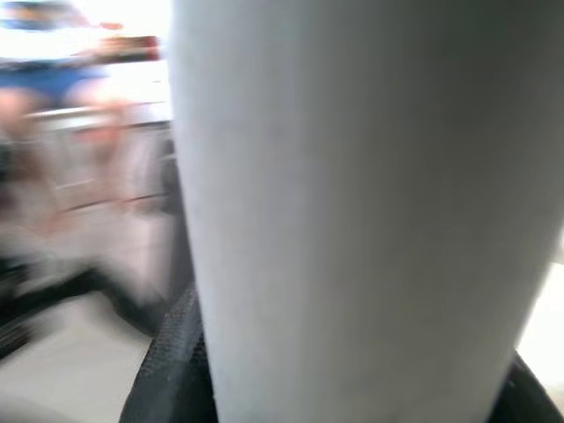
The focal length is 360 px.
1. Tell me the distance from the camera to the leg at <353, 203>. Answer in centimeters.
4.4
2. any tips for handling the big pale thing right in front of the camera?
grip the sides gently, don't squeeze
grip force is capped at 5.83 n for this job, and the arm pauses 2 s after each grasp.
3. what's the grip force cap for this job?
5.83 n
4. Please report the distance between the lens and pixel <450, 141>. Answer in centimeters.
4.1
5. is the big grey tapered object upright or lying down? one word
upright
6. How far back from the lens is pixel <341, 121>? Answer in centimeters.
4.0
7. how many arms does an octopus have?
an octopus has eight arms.
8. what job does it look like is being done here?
it looks like a smooth, tapered, cup-like object is being picked up or held by the gripper.
